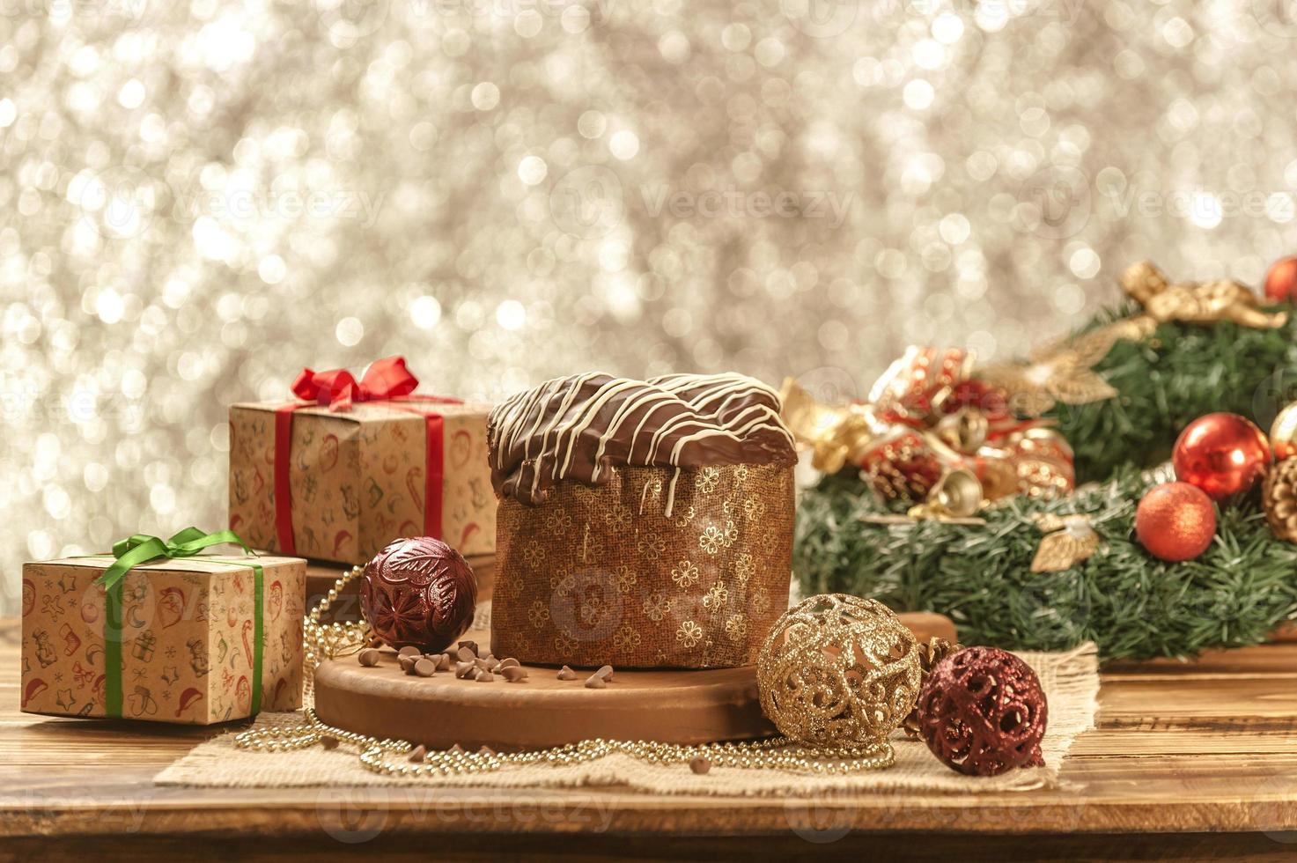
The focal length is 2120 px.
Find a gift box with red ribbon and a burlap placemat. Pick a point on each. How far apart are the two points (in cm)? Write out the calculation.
Gift box with red ribbon: at (359, 466), depth ≈ 112.5 cm
Burlap placemat: at (641, 775), depth ≈ 90.0 cm
Difference in the image plane ≈ 19.7 cm
Depth difference = 112.5 - 90.0 = 22.5 cm
Distance = √(difference in the image plane² + depth difference²) = √(19.7² + 22.5²) = 29.9 cm
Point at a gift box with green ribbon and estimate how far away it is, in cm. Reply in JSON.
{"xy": [164, 630], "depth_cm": 98.2}
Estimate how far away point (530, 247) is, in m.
1.542
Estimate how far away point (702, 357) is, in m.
1.556
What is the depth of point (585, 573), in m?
0.988
